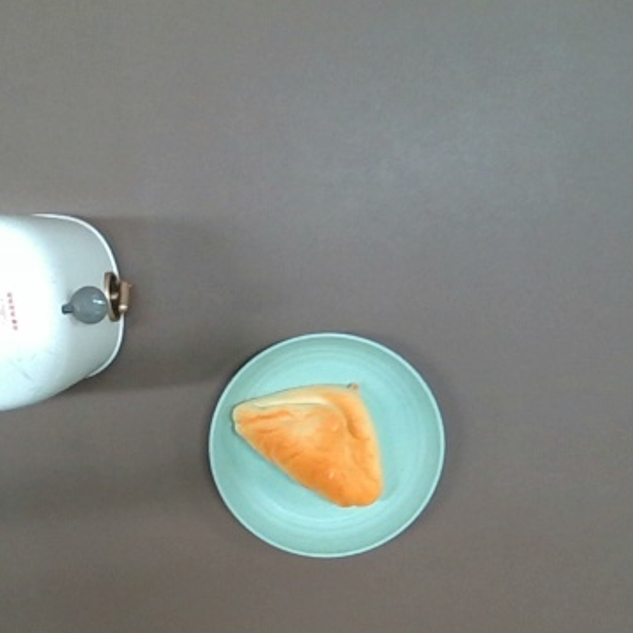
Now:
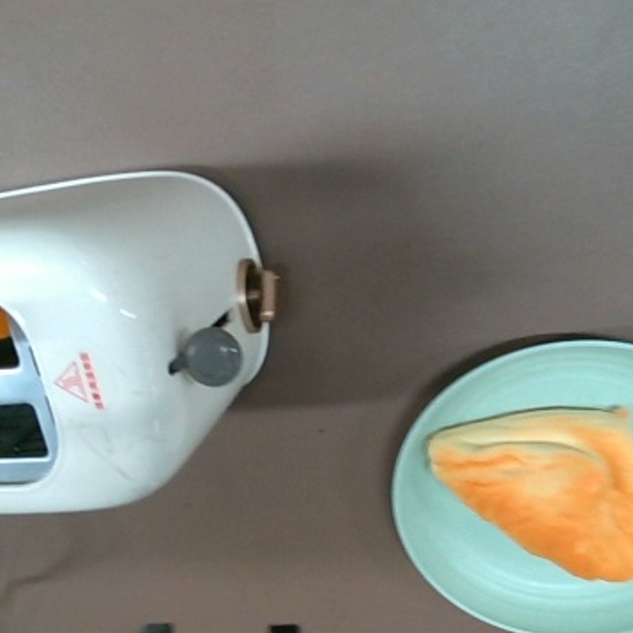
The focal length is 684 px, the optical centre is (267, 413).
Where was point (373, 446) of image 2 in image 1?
[196, 418]
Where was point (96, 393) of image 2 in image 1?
[14, 319]
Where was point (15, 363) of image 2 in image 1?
out of view
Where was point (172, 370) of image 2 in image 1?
[64, 311]
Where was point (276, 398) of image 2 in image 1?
[127, 383]
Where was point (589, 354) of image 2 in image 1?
[332, 347]
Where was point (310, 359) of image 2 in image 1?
[152, 353]
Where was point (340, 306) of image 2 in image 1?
[173, 315]
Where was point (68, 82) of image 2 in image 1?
out of view
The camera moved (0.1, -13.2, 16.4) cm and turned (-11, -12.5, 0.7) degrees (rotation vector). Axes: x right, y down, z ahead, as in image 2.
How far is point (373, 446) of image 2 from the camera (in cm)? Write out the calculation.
Match in image 1: (196, 418)
Lens distortion: small
Corrected for the turn = (196, 418) rotated by (11, 12.5, -0.7) degrees = (346, 285)
Disparity in y = 285 - 446 = -161 px
Pixels from centre = 285 - 413 = -128 px
Depth = (focal length * move down - pixels from centre * move ahead) / disparity = (684 * (-13.2) - (-128) * 16.4) / (-161) = (-9028.8 - (-2099.2)) / (-161) = -6929.6 / (-161) = 43.0 cm
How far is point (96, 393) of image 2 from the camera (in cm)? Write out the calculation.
Match in image 1: (14, 319)
Lens distortion: small
Corrected for the turn = (14, 319) rotated by (11, 12.5, -0.7) degrees = (164, 191)
Disparity in y = 191 - 393 = -202 px
Pixels from centre = 191 - 413 = -222 px
Depth = (focal length * move down - pixels from centre * move ahead) / disparity = (684 * (-13.2) - (-222) * 16.4) / (-202) = (-9028.8 - (-3640.8)) / (-202) = -5388 / (-202) = 26.7 cm
